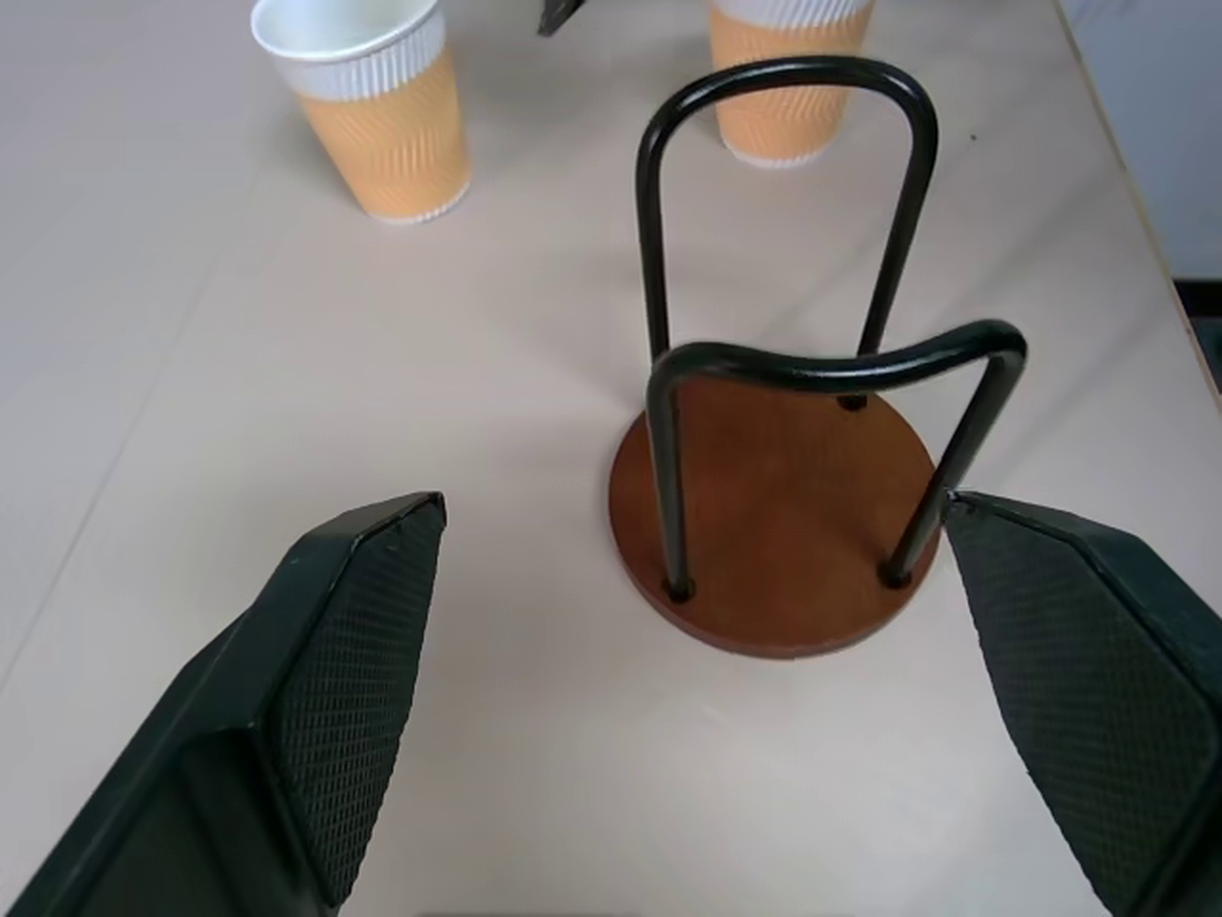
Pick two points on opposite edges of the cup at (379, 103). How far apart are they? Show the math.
Physical size ≈ 6.0 cm
Edges: (308, 117), (456, 88)
Apparent size = √((456 − 308)² + (117 − 88)²) = 151 px
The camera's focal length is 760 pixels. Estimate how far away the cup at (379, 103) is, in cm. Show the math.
Depth = focal length × physical size / apparent size = 760 × 6.0 / 151 = 30.2 cm
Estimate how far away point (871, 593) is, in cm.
22.7
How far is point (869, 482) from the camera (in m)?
0.25
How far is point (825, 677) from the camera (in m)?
0.23
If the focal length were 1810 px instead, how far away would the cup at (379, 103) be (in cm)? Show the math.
Depth = focal length × physical size / apparent size = 1810 × 6.0 / 151 = 71.9 cm
